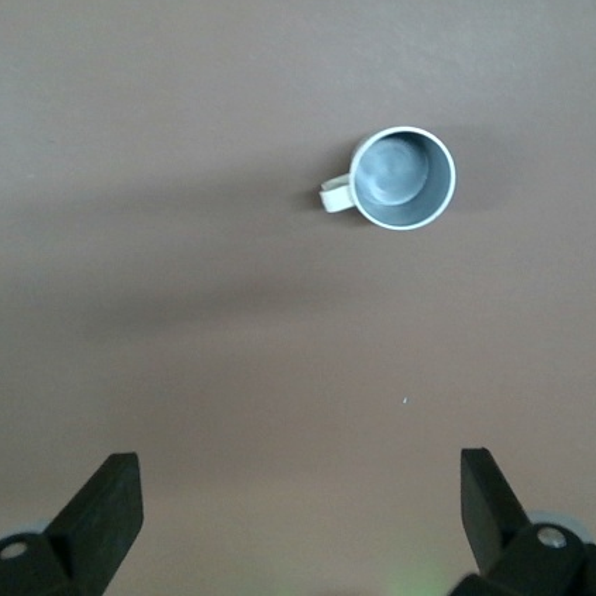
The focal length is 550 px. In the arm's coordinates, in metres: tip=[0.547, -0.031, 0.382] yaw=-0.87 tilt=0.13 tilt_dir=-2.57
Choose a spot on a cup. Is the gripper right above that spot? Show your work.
Cup: at (399, 181)
Where the gripper would land: (329, 223)
Error right in the image ≈ 0.068 m
Error up in the image ≈ 0.041 m
Image right, in the arm's axes = (cos(yaw), sin(yaw)) = (cos(-0.87), sin(-0.87)) = (0.645, -0.764)
Image up, in the arm's axes = (-sin(yaw), cos(yaw)) = (0.764, 0.645)
Move = error right × image right + error up × image up = 0.068 × (0.645, -0.764) + 0.041 × (0.764, 0.645) = (0.075, -0.026) m
Goal = tip + move = (0.547, -0.031) + (0.075, -0.026) = (0.622, -0.057) m
Distance to move = √(0.075² + (-0.026)²) = 0.079 m
Lined up (within 0.02 m)? 0.079 ≥ 0.02, so no
